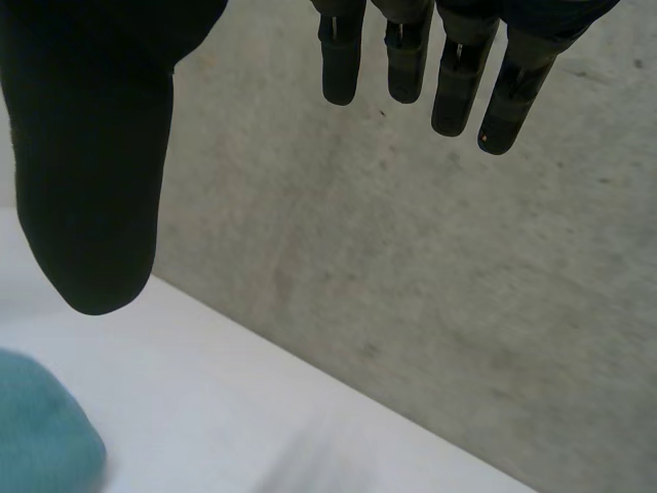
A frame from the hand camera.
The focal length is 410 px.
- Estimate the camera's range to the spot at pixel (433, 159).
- 0.605 m
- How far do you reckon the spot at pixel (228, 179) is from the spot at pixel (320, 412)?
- 0.414 m
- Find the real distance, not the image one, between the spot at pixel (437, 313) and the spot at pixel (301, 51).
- 0.470 m
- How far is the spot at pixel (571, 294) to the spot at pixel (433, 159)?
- 0.271 m
